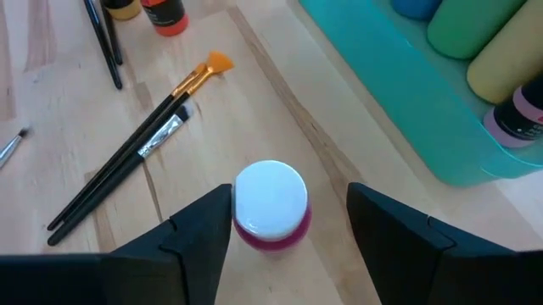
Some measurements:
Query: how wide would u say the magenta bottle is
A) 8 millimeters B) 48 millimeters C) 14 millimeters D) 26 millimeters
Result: D
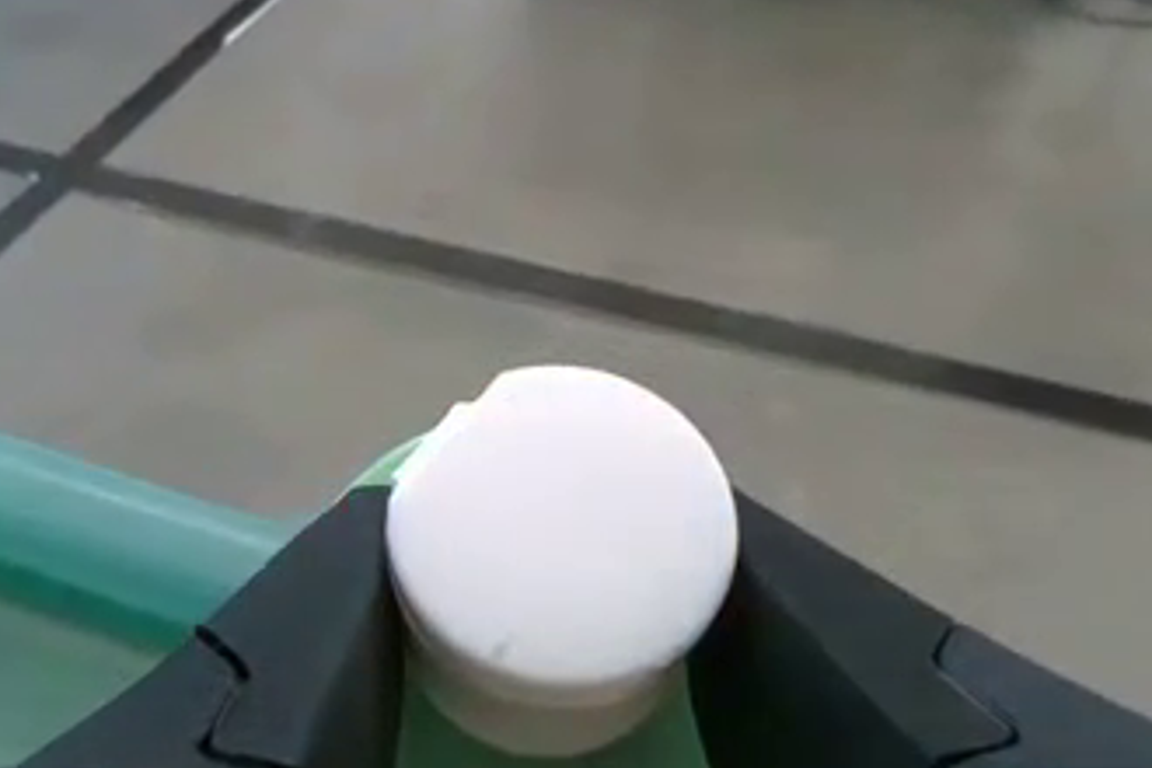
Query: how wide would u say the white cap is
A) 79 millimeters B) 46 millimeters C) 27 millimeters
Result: C
